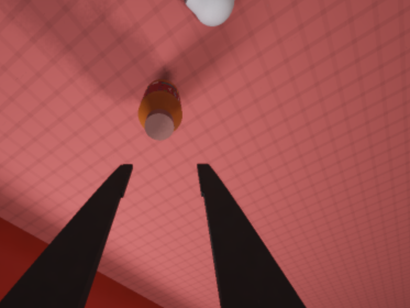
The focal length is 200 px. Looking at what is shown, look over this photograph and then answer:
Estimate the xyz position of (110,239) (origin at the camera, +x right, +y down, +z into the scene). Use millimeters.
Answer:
(-221, 194, 434)

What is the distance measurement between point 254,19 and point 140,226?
1.395 feet

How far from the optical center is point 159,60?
25.8 centimetres

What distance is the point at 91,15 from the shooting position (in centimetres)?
21.8

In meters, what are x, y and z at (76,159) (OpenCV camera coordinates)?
(-0.223, 0.007, 0.313)

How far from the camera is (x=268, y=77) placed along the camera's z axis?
29.8 cm

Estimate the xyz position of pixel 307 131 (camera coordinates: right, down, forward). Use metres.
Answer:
(0.171, -0.040, 0.361)

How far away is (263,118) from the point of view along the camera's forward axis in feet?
1.092

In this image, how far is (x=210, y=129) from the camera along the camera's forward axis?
32.7 centimetres

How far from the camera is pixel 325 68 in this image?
0.307m

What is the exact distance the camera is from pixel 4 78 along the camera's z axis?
0.233 metres

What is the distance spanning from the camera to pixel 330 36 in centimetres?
28.3

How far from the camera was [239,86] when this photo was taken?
11.71 inches

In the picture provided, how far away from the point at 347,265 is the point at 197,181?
58.0 centimetres
